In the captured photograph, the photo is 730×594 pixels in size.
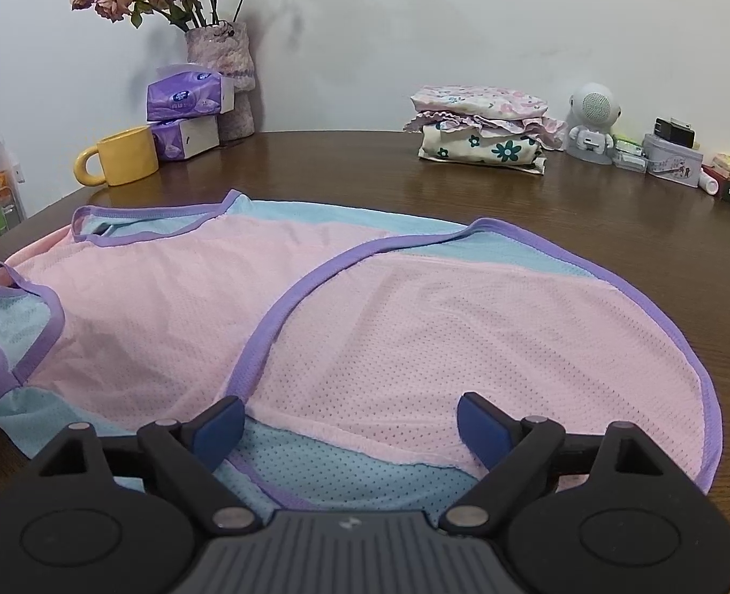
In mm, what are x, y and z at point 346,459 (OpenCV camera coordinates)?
(-7, 63, 146)

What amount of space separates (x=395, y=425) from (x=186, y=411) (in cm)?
9.4

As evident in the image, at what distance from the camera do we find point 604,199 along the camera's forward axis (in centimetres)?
39.6

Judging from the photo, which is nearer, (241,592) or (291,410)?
(241,592)

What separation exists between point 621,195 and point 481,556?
0.503 m

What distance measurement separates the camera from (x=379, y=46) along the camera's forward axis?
0.632 metres

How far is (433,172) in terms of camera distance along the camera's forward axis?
0.460m

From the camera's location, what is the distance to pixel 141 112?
2.801ft

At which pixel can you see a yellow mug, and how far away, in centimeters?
(130, 156), 51.6 centimeters

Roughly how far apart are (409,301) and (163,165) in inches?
22.41

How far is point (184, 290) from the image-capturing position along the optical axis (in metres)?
0.250

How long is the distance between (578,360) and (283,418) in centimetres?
14.7

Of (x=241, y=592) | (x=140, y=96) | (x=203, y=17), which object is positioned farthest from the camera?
(x=140, y=96)

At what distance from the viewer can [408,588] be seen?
1.56 inches

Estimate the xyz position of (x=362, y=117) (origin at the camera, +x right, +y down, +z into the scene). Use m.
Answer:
(-0.004, -0.346, 0.717)

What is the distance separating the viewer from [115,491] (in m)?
0.053

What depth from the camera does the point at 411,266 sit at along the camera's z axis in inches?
10.36

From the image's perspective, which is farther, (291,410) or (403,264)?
(403,264)
